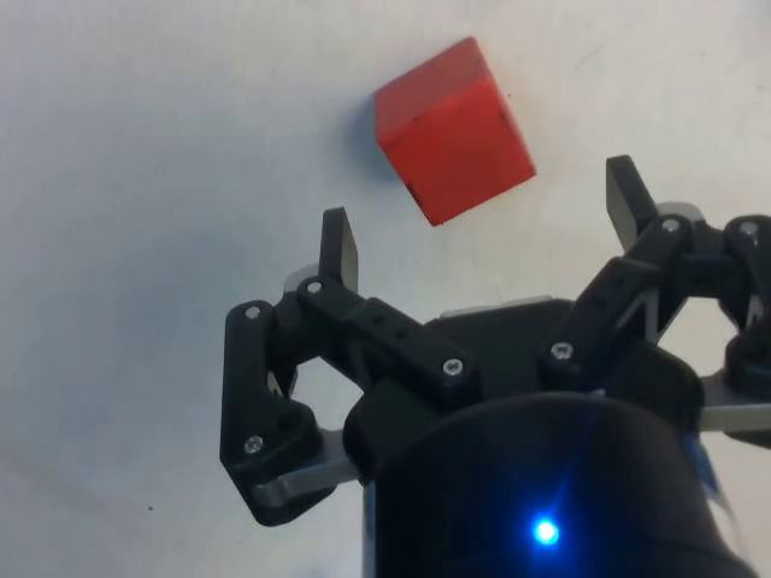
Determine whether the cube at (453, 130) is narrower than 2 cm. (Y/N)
N
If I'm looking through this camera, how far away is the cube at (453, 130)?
Looks like 28.8 cm.
